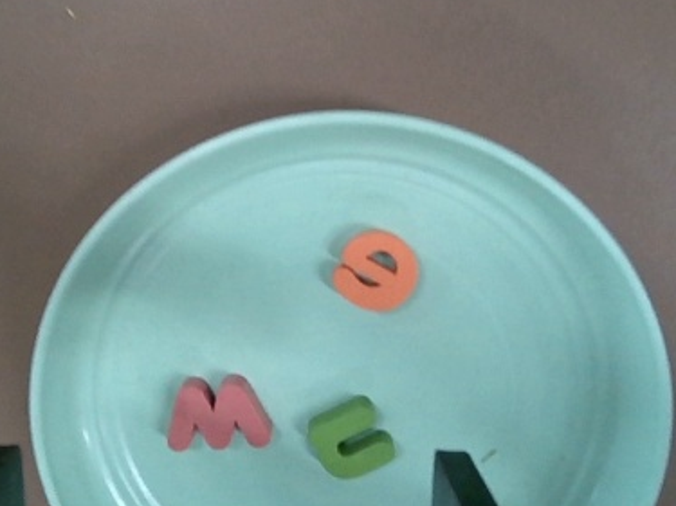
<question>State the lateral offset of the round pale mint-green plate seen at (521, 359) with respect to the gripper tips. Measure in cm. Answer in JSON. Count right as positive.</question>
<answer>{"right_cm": 9.1}</answer>
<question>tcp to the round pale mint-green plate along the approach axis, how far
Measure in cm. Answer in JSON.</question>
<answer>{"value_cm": 6.6}</answer>
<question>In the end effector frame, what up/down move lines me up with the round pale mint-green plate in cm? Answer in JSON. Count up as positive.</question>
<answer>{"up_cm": 0.4}</answer>
